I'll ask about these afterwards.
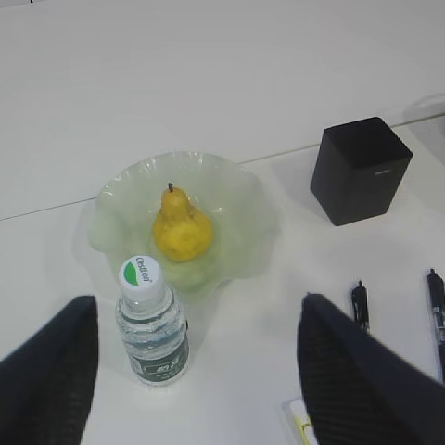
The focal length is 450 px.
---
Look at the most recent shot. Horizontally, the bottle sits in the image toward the left.
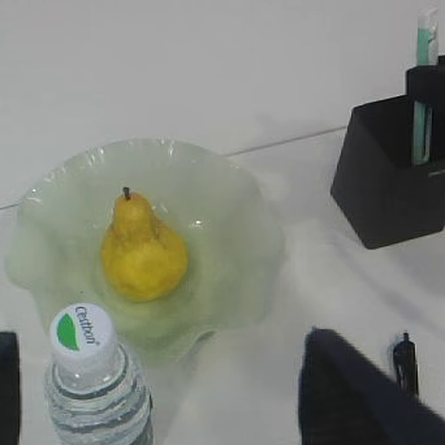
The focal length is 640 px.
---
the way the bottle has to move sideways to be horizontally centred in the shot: right.
